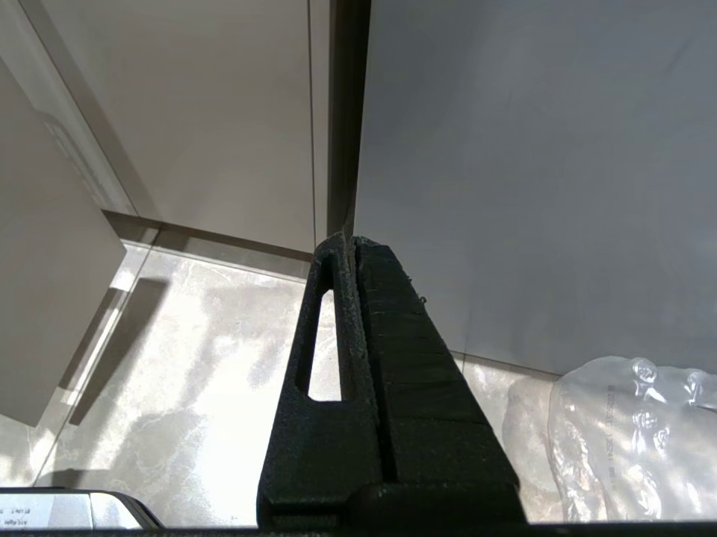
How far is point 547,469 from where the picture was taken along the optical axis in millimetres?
770

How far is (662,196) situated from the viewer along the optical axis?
0.42 meters

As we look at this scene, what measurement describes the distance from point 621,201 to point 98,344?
80.3 cm

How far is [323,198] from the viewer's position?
69.3 cm

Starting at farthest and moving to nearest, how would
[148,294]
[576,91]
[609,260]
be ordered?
[148,294] > [609,260] > [576,91]

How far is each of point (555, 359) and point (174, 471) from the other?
24.01 inches

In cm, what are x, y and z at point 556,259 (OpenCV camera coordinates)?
(20.9, -1.0, 53.6)

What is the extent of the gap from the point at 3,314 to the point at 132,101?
0.32m

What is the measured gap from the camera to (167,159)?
0.67 meters

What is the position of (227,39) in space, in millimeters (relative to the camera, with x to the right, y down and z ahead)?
(-133, -230, 474)

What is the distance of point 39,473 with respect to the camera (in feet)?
2.34

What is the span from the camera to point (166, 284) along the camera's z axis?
2.807ft

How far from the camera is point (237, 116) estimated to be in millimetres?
570

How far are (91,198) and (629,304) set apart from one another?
2.491 ft

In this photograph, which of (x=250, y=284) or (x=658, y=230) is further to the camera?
(x=250, y=284)

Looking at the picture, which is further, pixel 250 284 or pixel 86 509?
pixel 250 284

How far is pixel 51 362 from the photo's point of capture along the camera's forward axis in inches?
27.68
